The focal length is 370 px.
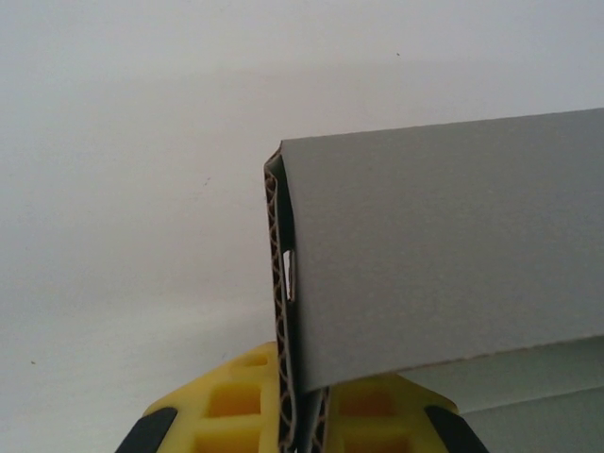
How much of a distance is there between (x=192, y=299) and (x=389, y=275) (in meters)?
0.17

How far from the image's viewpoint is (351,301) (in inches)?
2.35

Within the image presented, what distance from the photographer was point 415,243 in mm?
65

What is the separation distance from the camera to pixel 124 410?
0.622 feet

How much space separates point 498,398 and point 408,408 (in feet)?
0.47

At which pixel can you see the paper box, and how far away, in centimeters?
(444, 256), 6.3 centimeters

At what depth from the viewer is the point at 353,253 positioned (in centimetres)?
6.4

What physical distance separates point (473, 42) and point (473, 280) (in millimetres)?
326

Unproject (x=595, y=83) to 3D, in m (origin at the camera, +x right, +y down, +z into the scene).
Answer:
(0.259, -0.124, 0.319)

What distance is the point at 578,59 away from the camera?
32.5cm

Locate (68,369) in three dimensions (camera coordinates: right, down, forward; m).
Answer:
(-0.121, 0.075, 0.192)

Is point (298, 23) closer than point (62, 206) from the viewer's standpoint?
No

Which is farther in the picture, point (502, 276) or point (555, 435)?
point (555, 435)

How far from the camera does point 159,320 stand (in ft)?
0.68

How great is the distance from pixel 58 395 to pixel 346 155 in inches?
7.94

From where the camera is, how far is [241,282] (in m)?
0.22

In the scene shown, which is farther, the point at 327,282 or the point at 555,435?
the point at 555,435

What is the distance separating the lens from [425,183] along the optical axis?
7.1 cm
